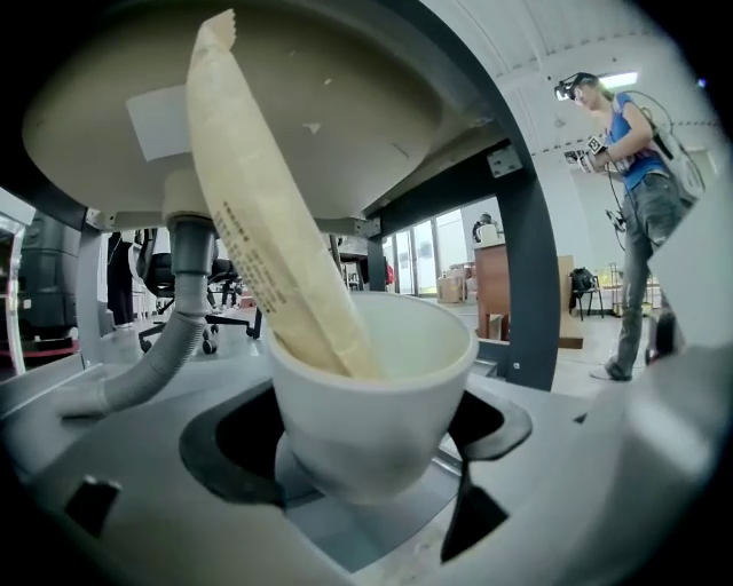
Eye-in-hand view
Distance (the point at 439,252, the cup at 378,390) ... 189.4 in
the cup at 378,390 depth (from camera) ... 2.3 in
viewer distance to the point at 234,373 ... 7.8 in
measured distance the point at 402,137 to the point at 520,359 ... 11.6 in
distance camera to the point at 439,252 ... 170.5 in
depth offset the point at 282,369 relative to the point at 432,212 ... -9.0 in
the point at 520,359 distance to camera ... 7.0 in
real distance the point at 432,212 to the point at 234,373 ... 16.5 in
